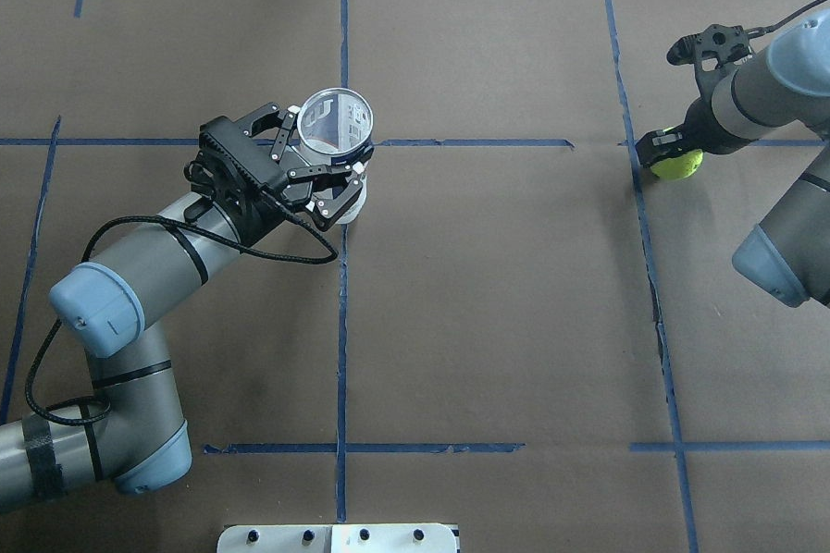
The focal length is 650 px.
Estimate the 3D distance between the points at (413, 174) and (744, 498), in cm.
54.8
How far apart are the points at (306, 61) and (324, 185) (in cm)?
35.0
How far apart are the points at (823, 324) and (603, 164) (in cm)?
33.3
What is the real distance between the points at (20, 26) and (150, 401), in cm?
66.3
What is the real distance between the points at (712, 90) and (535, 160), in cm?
24.5
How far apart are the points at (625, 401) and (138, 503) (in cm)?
58.1
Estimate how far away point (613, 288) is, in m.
0.825
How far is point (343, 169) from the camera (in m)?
0.650
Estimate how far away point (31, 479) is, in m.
0.553
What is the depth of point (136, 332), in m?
0.534
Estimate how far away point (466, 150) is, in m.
0.894
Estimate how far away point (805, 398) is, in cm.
78.6
